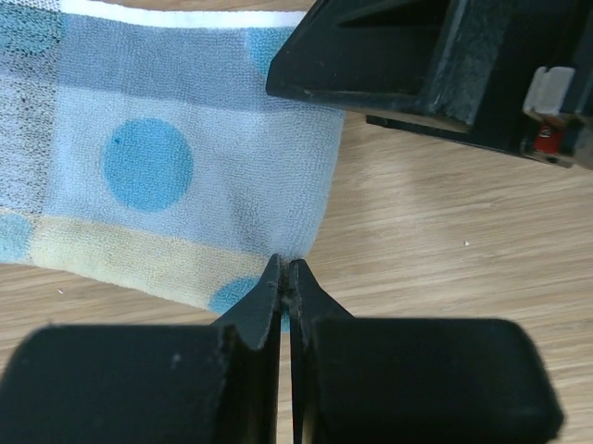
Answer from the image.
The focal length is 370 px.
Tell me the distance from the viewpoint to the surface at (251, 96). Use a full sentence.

Looking through the camera, the surface at (251, 96) is about 15.5 cm away.

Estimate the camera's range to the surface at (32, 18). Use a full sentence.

As far as I can tell, the surface at (32, 18) is 16.5 cm from the camera.

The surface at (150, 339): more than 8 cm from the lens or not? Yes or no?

no

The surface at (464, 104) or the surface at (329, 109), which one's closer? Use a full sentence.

For the surface at (329, 109) versus the surface at (464, 104), closer to the camera is the surface at (464, 104).

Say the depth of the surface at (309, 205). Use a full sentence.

The photo places the surface at (309, 205) at a depth of 14.5 cm.

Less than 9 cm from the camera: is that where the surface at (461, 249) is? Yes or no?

no

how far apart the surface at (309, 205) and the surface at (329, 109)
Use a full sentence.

The 3D distance between the surface at (309, 205) and the surface at (329, 109) comes to 4.0 cm.

